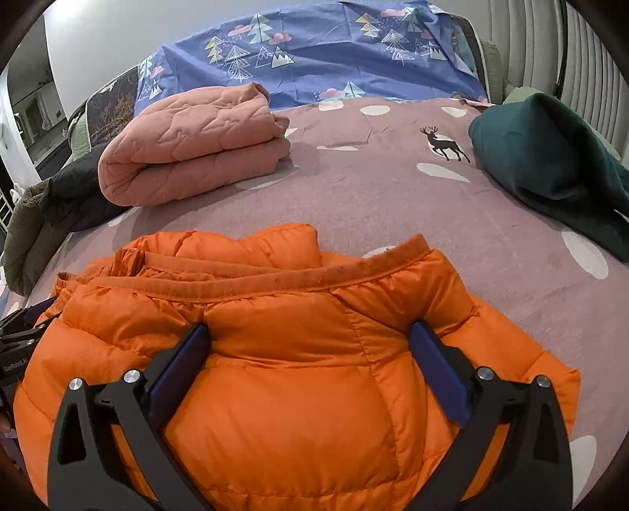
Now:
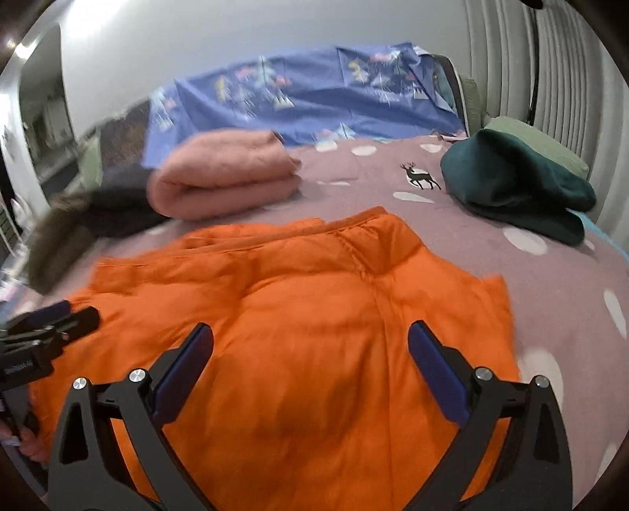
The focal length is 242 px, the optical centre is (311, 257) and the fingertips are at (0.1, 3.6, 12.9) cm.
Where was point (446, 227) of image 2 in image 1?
[494, 226]
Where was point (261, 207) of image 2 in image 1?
[235, 185]
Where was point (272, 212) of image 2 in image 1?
[249, 194]
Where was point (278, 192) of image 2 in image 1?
[259, 163]
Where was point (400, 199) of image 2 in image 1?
[428, 175]
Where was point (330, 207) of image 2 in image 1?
[329, 186]
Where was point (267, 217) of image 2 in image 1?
[241, 203]
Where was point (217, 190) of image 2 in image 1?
[177, 165]
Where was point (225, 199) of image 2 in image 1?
[188, 176]
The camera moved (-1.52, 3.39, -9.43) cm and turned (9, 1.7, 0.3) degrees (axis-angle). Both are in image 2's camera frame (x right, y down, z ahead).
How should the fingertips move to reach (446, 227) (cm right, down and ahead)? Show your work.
Match in image 1: (494, 226)
Lens distortion: too large to triangulate
Estimated depth ≈ 26.1 cm
Right of the camera ≈ 16.4 cm
Down from the camera ≈ -3.7 cm
From the fingertips = (right, down, depth) - fingertips = (16.4, -3.7, 26.1) - (0.1, 3.6, 12.9) = (16.3, -7.3, 13.2) cm
Would closing now pinch that exact spot? no
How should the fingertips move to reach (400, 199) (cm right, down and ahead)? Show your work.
Match in image 1: (428, 175)
Lens distortion: too large to triangulate
Estimated depth ≈ 33.0 cm
Right of the camera ≈ 13.0 cm
Down from the camera ≈ -8.4 cm
From the fingertips = (right, down, depth) - fingertips = (13.0, -8.4, 33.0) - (0.1, 3.6, 12.9) = (12.9, -12.0, 20.1) cm
Would closing now pinch that exact spot? no
